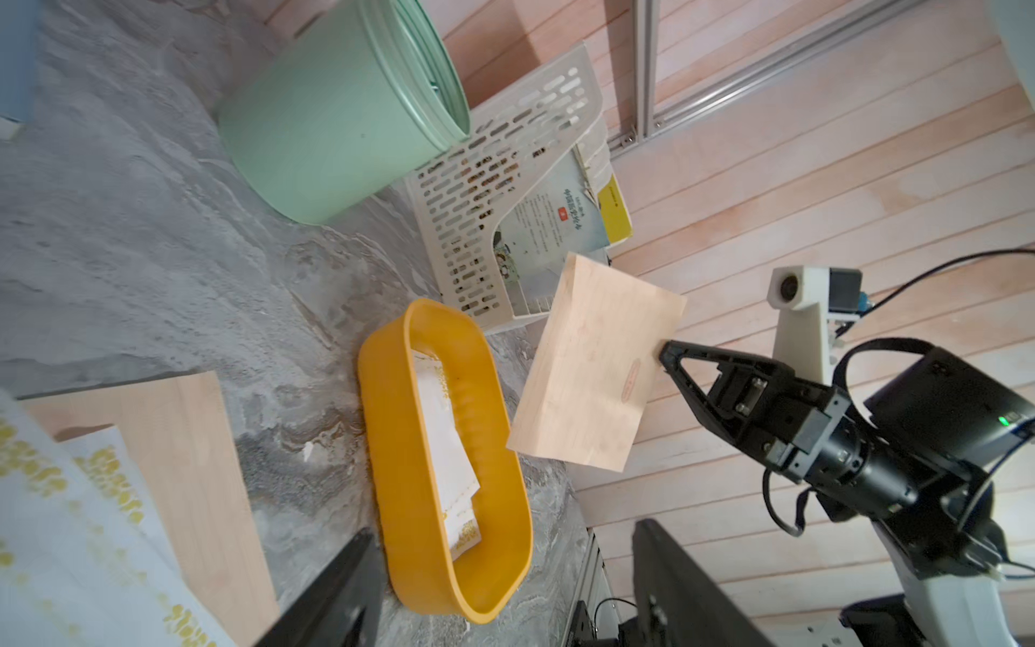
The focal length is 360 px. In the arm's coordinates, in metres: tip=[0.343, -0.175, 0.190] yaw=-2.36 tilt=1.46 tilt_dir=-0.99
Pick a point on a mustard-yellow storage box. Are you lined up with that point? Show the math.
Mustard-yellow storage box: pixel (400, 443)
Spot straight below the gripper: (152, 626)
Gap right in the image ≈ 0.075 m
Gap up in the image ≈ 0.114 m
Image right, in the arm's axes = (cos(yaw), sin(yaw)) = (cos(-2.36), sin(-2.36)) = (-0.710, -0.704)
Image up, in the arm's axes = (-sin(yaw), cos(yaw)) = (0.704, -0.710)
Move = gap right × image right + gap up × image up = 0.075 × (-0.710, -0.704) + 0.114 × (0.704, -0.710) = (0.027, -0.134) m
Target = tip + move = (0.343, -0.175) + (0.027, -0.134) = (0.370, -0.309) m
Distance to move = √(0.027² + (-0.134)²) = 0.137 m
Lined up (within 0.02 m)? 0.137 ≥ 0.02, so no
